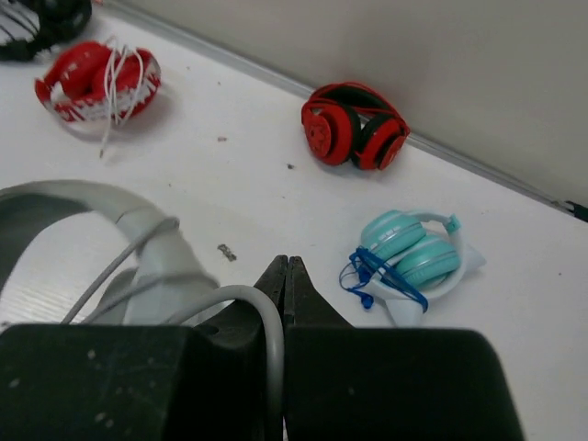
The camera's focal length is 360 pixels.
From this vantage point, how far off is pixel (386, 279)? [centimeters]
About 44.2 cm.
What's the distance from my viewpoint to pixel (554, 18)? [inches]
Approximately 17.3 in.
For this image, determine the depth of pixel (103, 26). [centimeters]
Around 59.6 cm.
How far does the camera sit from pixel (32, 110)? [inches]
19.5 in from the camera.
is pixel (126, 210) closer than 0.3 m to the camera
yes
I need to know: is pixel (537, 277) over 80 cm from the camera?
no
